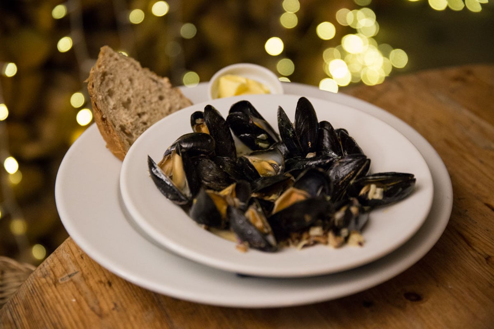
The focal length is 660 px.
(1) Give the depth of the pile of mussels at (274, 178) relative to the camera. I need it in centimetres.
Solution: 48.1 centimetres.
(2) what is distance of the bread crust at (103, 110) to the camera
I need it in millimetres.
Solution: 574 millimetres.
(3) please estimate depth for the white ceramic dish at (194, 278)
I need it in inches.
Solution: 17.3 inches.
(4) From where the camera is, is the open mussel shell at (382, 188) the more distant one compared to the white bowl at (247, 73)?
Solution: No.
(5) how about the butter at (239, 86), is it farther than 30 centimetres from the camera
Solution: Yes.
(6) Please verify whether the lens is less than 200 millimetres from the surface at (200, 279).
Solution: No.
